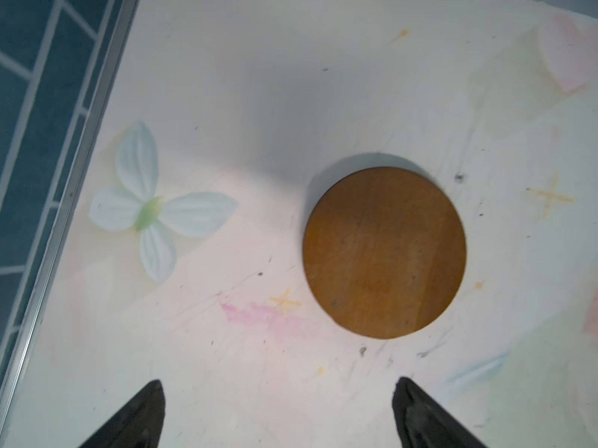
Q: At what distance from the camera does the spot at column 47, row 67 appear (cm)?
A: 20.2 cm.
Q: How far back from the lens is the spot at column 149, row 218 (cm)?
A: 19.5 cm.
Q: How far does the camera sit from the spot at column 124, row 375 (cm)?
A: 18.5 cm.
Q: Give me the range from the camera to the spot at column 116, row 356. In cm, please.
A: 18.6 cm.
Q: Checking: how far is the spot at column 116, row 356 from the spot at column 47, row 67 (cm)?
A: 23.2 cm.
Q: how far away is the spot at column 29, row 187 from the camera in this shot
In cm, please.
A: 20.6 cm.
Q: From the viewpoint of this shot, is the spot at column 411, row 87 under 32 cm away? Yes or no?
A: Yes.
